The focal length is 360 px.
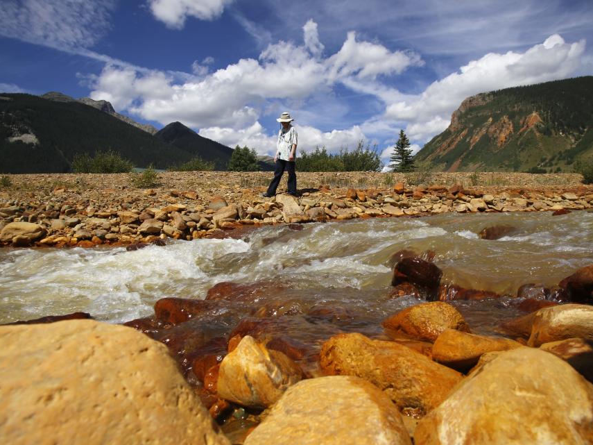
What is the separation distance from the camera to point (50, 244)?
7.96 meters

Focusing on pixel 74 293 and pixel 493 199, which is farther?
pixel 493 199

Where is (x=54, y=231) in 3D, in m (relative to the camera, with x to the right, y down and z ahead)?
(-5.53, 0.21, 8.29)

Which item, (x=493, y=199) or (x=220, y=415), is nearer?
(x=220, y=415)

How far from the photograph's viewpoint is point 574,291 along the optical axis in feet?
12.0

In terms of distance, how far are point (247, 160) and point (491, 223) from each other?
28.5m

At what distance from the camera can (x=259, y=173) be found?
16430mm

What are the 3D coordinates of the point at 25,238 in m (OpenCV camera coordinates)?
(-5.87, 0.34, 7.86)

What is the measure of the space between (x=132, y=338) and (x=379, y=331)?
84.1 inches

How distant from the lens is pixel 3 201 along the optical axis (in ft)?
31.8

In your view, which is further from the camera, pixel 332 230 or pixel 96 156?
pixel 96 156

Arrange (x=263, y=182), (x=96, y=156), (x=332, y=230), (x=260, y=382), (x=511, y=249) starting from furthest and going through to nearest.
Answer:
(x=96, y=156)
(x=263, y=182)
(x=332, y=230)
(x=511, y=249)
(x=260, y=382)

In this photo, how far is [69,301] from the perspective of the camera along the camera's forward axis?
493cm

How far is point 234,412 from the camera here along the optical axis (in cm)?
209

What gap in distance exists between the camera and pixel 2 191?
11138 millimetres

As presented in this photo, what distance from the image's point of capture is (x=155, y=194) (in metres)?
11.5

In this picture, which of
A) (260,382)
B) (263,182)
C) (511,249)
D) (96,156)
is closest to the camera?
(260,382)

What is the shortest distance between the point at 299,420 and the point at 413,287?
309 centimetres

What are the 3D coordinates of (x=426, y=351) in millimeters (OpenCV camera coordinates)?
(882, 877, 2455)

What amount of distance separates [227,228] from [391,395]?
7508mm

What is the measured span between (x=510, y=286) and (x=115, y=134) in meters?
83.4

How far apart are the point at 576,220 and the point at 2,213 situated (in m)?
13.4

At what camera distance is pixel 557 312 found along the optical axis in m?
2.27
